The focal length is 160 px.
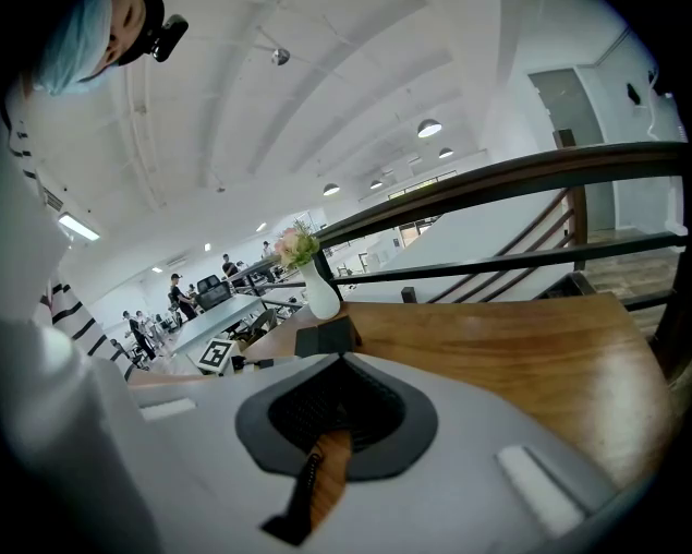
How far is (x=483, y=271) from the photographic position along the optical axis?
0.355m

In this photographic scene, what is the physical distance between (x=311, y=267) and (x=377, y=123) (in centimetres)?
510.7

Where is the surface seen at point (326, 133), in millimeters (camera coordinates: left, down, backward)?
(487, -3691, -3427)

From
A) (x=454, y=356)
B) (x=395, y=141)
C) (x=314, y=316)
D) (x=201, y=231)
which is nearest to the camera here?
(x=454, y=356)

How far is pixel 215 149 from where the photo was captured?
2.413 meters

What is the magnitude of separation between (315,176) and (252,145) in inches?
98.44

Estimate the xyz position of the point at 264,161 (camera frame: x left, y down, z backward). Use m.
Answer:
(2.175, -3.086, -3.600)

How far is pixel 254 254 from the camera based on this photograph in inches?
185.01

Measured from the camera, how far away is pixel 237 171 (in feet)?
11.263

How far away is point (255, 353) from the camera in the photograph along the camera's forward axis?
502mm

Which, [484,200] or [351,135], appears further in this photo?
[351,135]

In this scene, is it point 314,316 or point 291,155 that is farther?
point 291,155

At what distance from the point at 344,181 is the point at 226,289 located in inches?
217.41

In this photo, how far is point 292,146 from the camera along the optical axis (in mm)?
3508

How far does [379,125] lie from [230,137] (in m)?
3.745

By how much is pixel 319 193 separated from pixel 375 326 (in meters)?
5.821

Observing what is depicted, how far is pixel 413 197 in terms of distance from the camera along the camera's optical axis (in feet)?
1.285

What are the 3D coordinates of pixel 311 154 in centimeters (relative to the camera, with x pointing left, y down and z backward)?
(99.8, -356.8, -407.8)

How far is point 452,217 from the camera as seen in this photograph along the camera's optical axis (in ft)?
5.541

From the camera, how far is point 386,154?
15.655 ft

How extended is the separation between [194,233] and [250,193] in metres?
1.950

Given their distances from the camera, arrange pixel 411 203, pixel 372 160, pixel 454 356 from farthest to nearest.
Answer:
1. pixel 372 160
2. pixel 411 203
3. pixel 454 356

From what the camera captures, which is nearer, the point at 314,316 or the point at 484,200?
the point at 484,200
